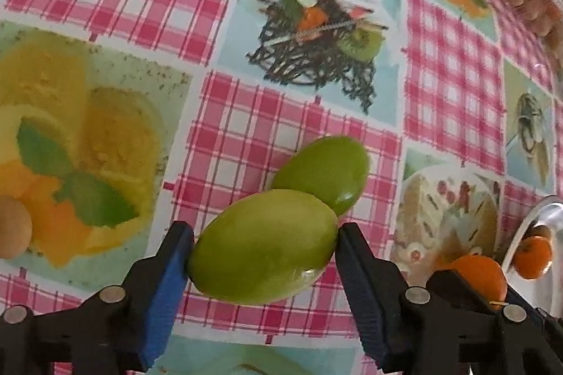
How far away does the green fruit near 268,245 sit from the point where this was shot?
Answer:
~10 centimetres.
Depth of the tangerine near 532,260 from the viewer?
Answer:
~19 centimetres.
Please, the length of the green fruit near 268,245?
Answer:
~5 centimetres.
